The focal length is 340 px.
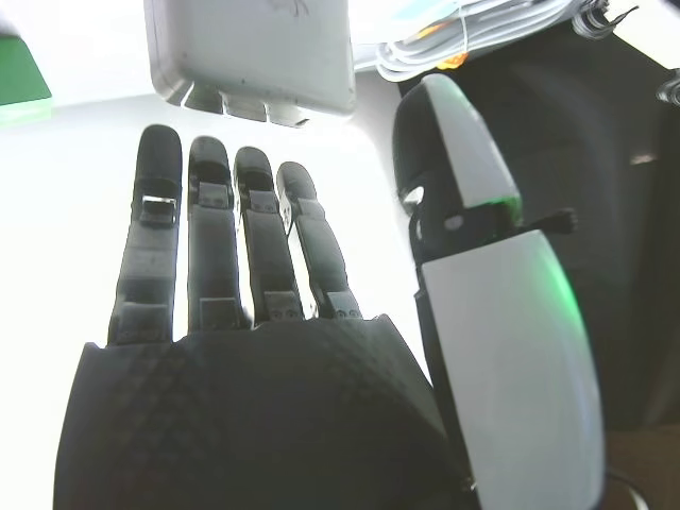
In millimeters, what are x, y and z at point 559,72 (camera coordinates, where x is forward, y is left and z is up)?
(643, -428, 380)

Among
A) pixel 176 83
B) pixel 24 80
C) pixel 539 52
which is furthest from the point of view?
pixel 539 52

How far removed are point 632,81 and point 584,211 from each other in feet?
0.832

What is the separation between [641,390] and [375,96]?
1.084 metres

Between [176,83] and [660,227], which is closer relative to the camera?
[176,83]

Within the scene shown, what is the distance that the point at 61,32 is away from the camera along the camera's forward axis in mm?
174

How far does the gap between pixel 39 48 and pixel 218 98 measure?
159mm

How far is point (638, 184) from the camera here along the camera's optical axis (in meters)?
0.652

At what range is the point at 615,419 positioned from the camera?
988 millimetres

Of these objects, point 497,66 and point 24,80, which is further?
point 497,66

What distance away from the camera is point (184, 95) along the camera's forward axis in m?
0.105

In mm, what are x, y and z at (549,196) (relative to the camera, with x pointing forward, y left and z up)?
(721, -450, 150)

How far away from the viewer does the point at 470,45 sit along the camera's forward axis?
1.049 feet

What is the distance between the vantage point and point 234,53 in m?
0.104

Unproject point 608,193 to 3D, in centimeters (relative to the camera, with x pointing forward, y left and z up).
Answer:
(67.7, -55.1, 14.7)

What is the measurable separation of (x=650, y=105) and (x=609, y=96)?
71 millimetres

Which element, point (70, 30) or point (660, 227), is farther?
point (660, 227)

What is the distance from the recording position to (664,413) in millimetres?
958

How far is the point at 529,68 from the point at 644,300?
593mm

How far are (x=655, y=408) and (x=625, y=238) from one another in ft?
2.057

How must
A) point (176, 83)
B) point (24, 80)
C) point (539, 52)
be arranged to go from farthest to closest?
point (539, 52) > point (24, 80) > point (176, 83)

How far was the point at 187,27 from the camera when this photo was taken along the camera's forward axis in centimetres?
9.6

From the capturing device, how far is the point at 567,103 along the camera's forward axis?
652mm
